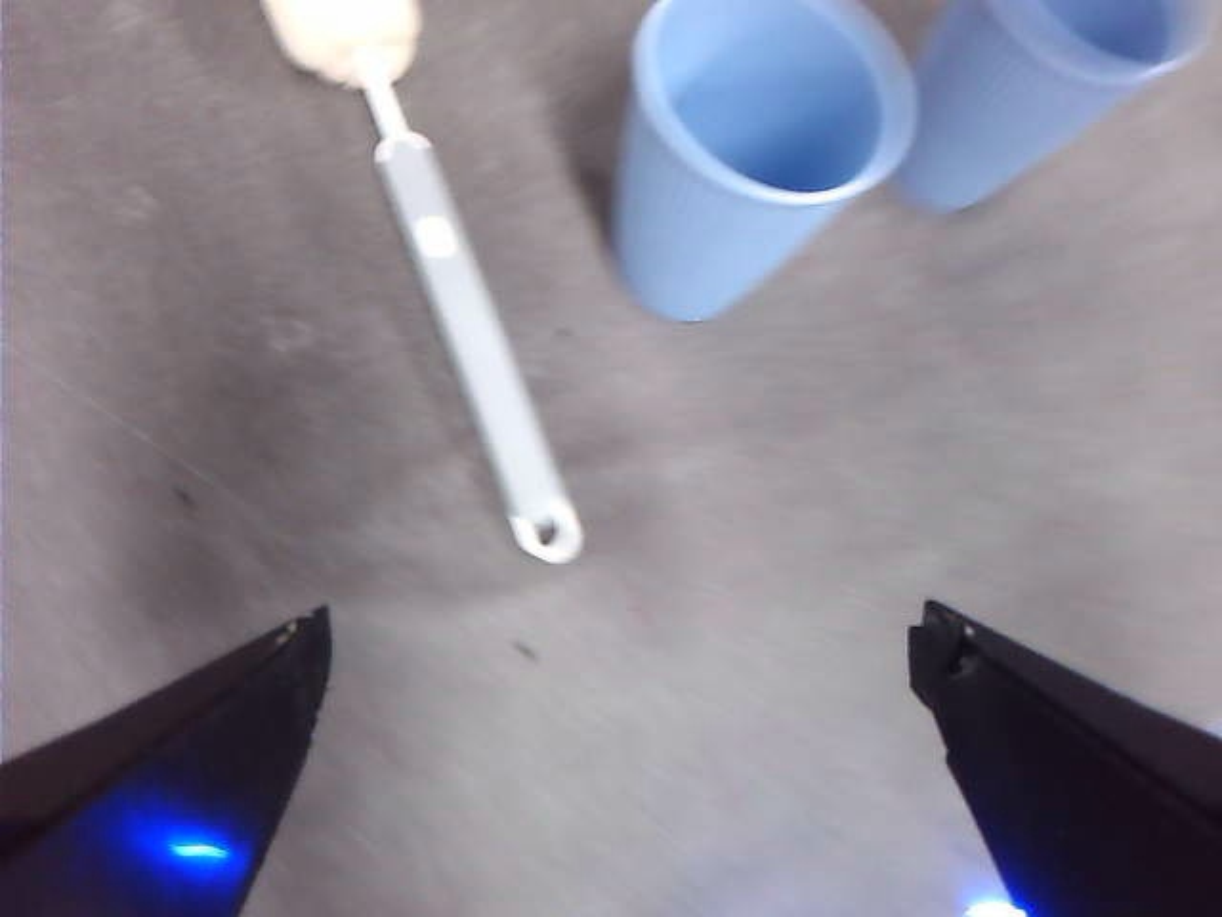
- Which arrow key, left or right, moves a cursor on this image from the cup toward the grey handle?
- Left.
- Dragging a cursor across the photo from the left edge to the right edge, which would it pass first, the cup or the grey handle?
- The grey handle.
